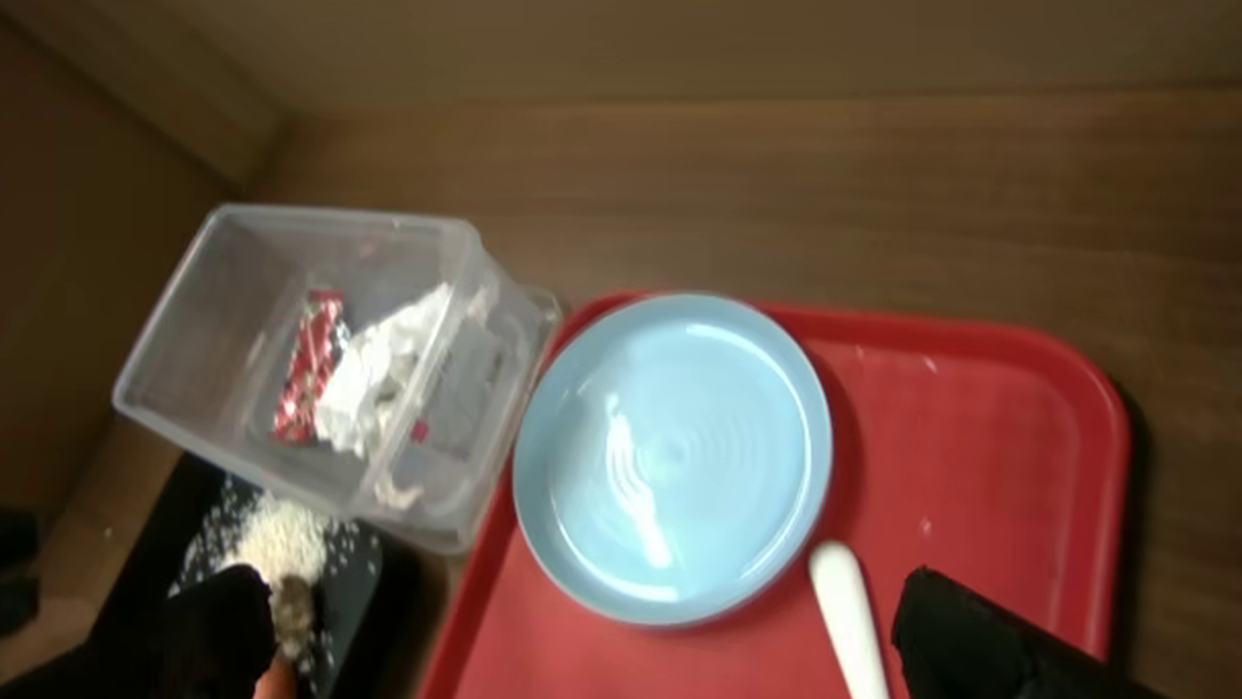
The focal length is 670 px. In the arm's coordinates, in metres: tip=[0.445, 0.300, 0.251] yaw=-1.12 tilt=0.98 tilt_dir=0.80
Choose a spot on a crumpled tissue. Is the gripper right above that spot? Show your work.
Crumpled tissue: at (391, 364)
Going straight down, the gripper lands at: (836, 663)
Error right in the image ≈ -0.266 m
Error up in the image ≈ 0.193 m
Image right, in the arm's axes = (cos(yaw), sin(yaw)) = (cos(-1.12), sin(-1.12)) = (0.436, -0.900)
Image up, in the arm's axes = (-sin(yaw), cos(yaw)) = (0.900, 0.436)
Move = error right × image right + error up × image up = -0.266 × (0.436, -0.900) + 0.193 × (0.900, 0.436) = (0.058, 0.324) m
Goal = tip + move = (0.445, 0.300) + (0.058, 0.324) = (0.503, 0.624) m
Distance to move = √(0.058² + 0.324²) = 0.329 m
Lined up (within 0.02 m)? 0.329 ≥ 0.02, so no
